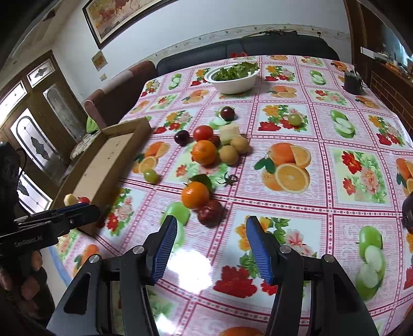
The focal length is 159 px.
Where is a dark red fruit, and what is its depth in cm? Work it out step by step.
Location: (210, 213)
Edge pixels: (202, 224), (221, 204)
Size in pixels = √((221 - 202)² + (224 - 204)²) = 28 px
Real size ≈ 3.1 cm
Distance = focal length · real size / size in pixels = 159 · 3.1 / 28 = 17.6 cm
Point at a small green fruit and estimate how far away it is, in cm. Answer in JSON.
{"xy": [294, 119], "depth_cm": 23.0}
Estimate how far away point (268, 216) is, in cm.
16.2
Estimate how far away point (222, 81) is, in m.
0.347
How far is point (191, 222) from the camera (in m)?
0.184
